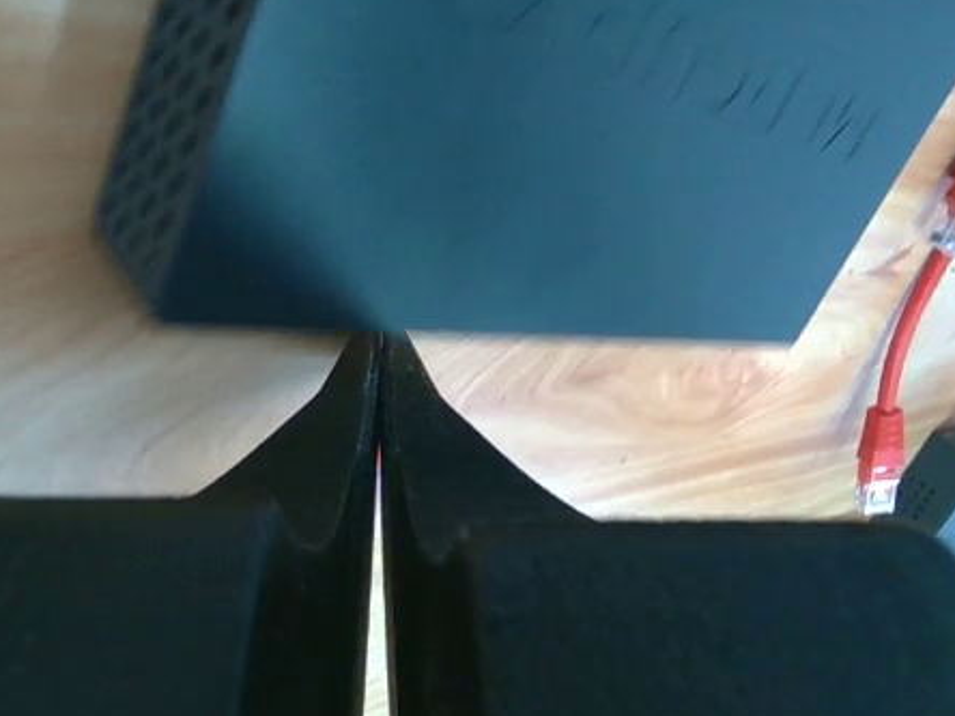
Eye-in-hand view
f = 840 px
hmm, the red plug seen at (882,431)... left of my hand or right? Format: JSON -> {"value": "right"}
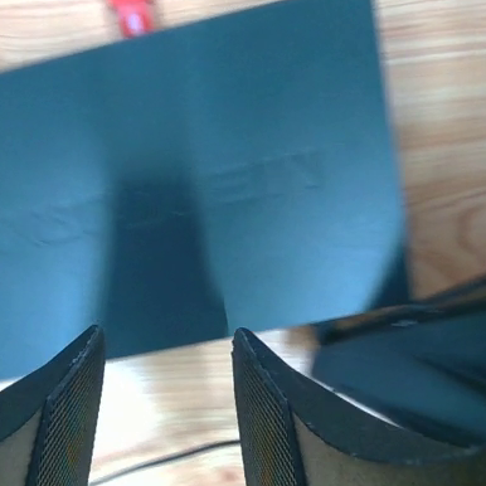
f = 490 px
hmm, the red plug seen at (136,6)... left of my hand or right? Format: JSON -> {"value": "left"}
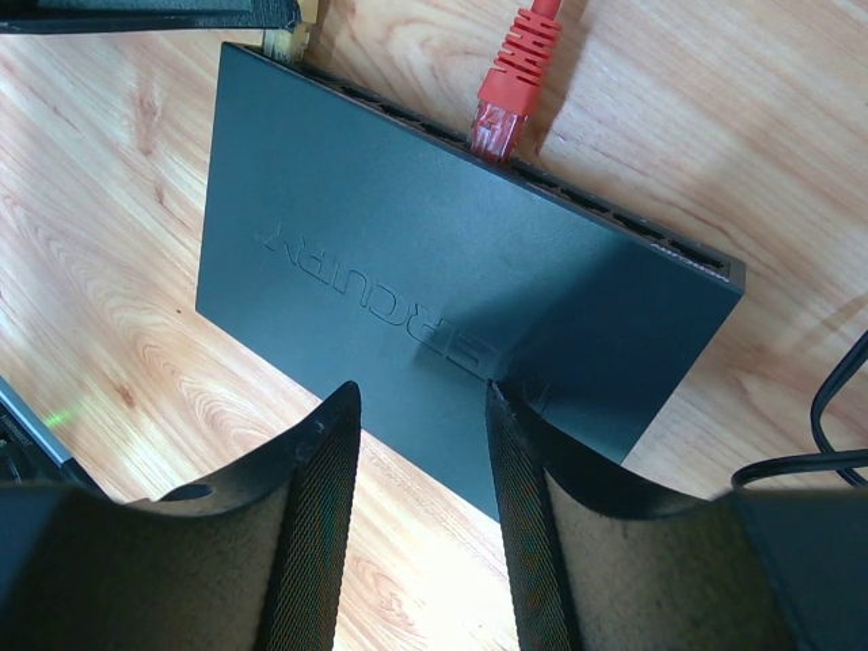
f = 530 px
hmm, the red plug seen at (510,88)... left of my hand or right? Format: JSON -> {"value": "right"}
